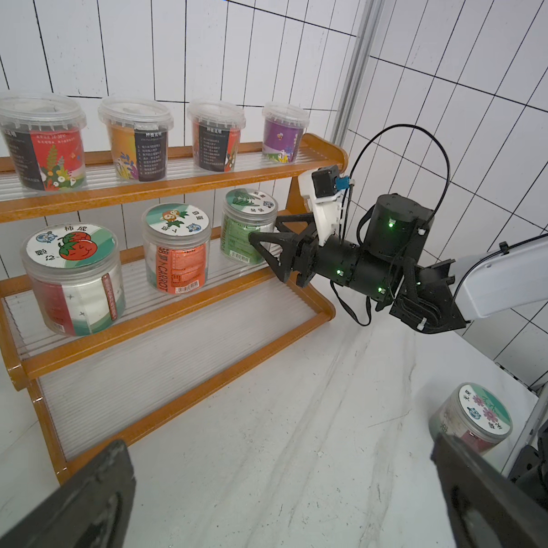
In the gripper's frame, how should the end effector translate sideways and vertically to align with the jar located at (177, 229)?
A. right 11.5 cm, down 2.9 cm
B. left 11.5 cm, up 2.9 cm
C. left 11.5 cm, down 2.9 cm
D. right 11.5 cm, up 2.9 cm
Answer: C
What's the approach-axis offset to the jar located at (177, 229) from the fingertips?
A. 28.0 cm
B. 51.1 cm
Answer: A
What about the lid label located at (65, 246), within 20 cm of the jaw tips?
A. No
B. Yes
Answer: A
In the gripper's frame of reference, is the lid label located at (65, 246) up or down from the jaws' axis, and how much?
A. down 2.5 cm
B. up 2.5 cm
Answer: A
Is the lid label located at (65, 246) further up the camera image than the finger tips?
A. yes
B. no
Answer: A
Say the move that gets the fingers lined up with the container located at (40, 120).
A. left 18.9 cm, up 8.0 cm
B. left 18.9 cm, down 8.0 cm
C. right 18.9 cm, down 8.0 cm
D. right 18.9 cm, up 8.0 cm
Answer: A
